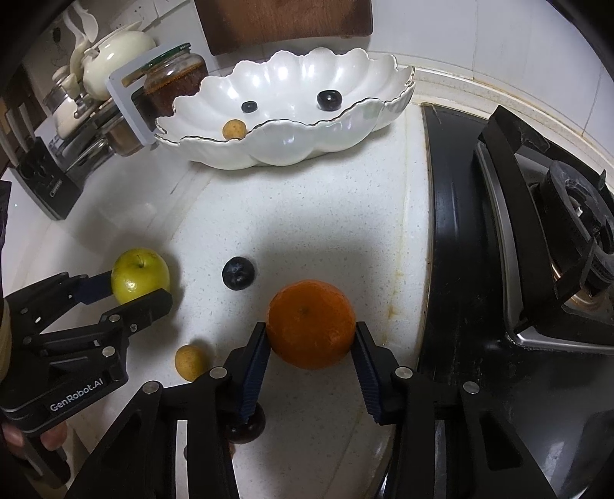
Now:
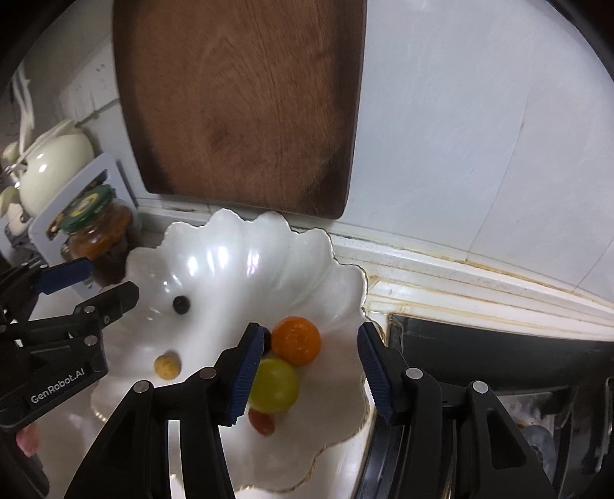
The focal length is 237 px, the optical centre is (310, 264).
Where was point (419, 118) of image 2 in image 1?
out of view
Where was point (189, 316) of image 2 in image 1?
[256, 112]
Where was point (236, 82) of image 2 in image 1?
out of view
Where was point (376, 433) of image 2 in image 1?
[434, 156]
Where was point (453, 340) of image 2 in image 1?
[479, 123]
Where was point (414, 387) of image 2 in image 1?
on the gripper
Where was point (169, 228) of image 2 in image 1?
[237, 64]
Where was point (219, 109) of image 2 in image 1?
out of view
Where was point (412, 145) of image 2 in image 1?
out of view
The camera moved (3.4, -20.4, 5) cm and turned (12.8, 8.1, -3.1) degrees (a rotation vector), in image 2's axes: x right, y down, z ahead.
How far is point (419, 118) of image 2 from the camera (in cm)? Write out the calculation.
In image 1: out of view, so can't triangulate
Depth by eye ≈ 15.1 cm
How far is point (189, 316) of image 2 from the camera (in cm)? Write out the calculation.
In image 1: (256, 112)
Lens distortion: too large to triangulate
Depth by eye ≈ 24.0 cm
